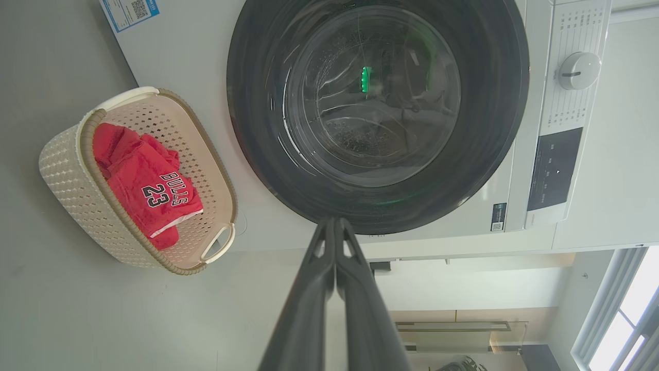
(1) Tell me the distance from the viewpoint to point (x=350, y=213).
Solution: ~44.4 cm
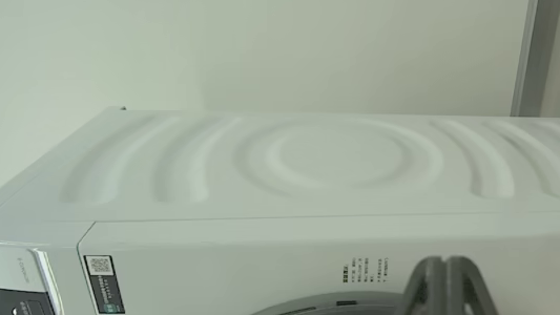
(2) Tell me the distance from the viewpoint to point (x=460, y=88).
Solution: ~94.0 cm
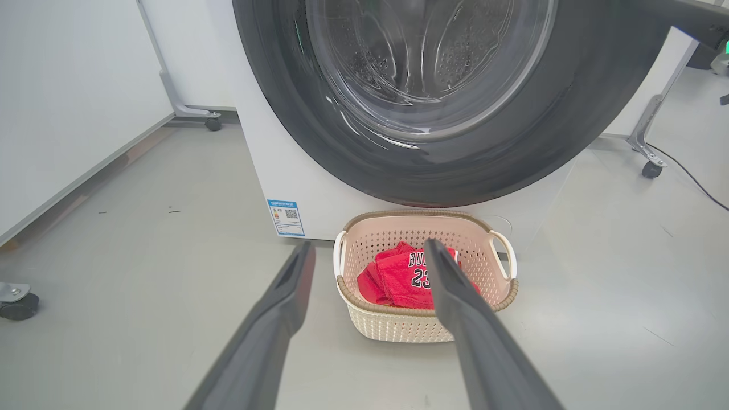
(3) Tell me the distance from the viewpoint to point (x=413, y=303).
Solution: ~39.3 cm
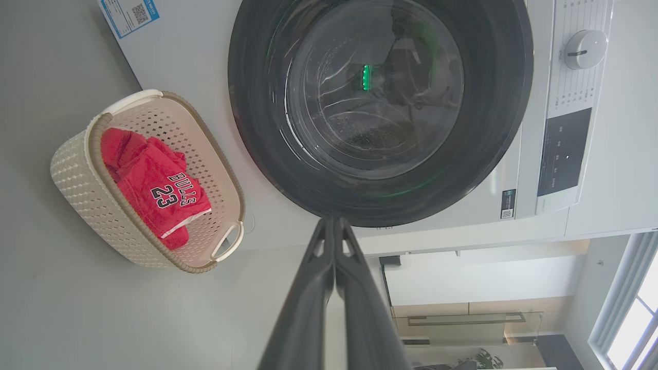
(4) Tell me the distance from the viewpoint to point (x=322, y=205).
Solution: ~44.5 cm
